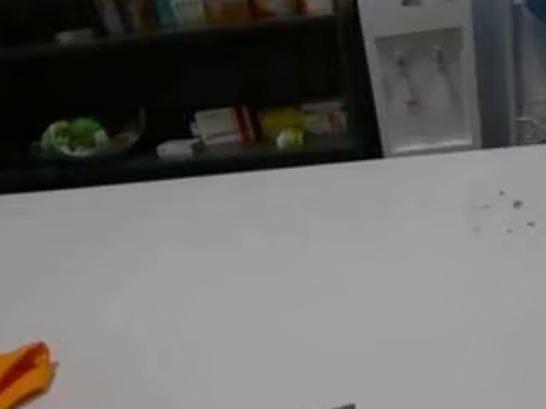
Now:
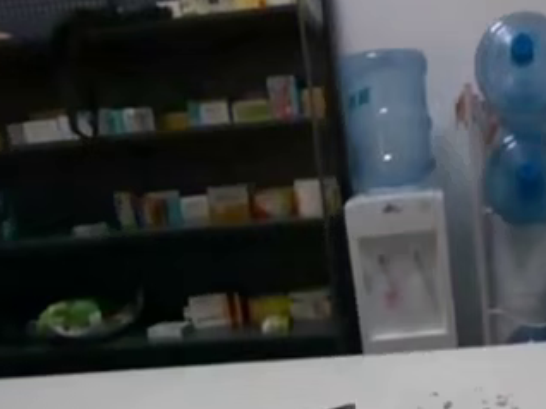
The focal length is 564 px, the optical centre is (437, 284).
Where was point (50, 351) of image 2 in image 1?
[60, 172]
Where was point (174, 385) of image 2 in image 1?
[213, 192]
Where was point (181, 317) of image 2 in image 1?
[189, 133]
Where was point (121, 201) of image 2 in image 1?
[102, 2]
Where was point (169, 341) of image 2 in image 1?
[180, 158]
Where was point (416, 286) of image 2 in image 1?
[439, 91]
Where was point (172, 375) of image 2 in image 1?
[208, 183]
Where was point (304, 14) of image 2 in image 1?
out of view
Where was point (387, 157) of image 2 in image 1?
out of view
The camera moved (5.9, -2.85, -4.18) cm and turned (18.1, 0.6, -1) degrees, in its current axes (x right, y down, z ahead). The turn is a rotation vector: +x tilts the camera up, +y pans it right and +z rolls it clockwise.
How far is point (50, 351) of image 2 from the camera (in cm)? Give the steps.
Same point in image 1: (60, 172)
Lens distortion: small
Without the rotation = (60, 172) rotated by (-18.1, -0.6, 1) degrees = (57, 345)
Parallax in x = 57 - 50 = 7 px, too small to triangulate
Depth by eye ≈ 188.7 cm
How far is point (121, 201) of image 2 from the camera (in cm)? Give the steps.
Same point in image 1: (102, 2)
Lens distortion: small
Without the rotation = (102, 2) rotated by (-18.1, -0.6, 1) degrees = (130, 194)
Parallax in x = 130 - 121 = 9 px, too small to triangulate
Depth by eye ≈ 201.8 cm
